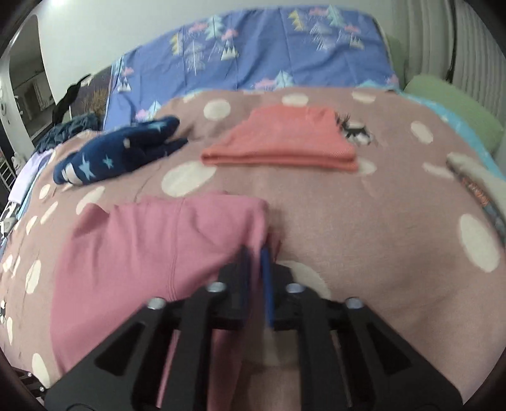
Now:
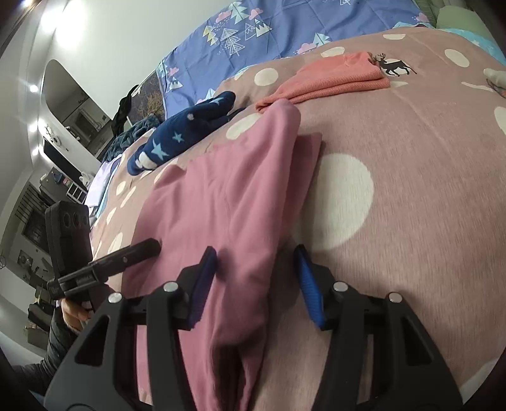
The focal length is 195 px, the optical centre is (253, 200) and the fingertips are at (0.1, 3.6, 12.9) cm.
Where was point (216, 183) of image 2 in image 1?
[148, 262]
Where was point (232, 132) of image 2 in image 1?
[169, 184]
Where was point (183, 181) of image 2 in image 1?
[105, 235]
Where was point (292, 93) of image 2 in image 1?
[246, 153]
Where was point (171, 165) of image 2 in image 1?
[94, 204]
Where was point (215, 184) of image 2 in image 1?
[147, 262]
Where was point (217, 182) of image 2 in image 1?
[149, 260]
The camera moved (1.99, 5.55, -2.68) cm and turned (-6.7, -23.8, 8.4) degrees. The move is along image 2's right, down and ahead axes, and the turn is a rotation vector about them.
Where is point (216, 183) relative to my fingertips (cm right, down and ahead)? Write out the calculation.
In image 1: (148, 262)
Lens distortion: too large to triangulate
Estimated depth ≈ 17.8 cm
Right of the camera = (x - centre x) · depth / focal length = (216 - 253) · 17.8 / 195 = -3.4 cm
Down from the camera = (y - centre y) · depth / focal length = (183 - 200) · 17.8 / 195 = -1.6 cm
Offset = (right, down, depth) - fingertips = (-3.4, -1.6, 17.8) - (0.1, 3.6, 12.9) = (-3.5, -5.2, 4.9) cm
Would the fingertips close on that exact spot? no
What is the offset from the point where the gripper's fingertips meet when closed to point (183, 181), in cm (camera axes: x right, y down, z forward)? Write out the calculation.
In image 1: (105, 235)
Lens distortion: too large to triangulate
Estimated depth ≈ 22.6 cm
Right of the camera ≈ -8.6 cm
Down from the camera ≈ -2.3 cm
Offset = (right, down, depth) - fingertips = (-8.6, -2.3, 22.6) - (0.1, 3.6, 12.9) = (-8.7, -5.9, 9.7) cm
Would the fingertips close on that exact spot? no
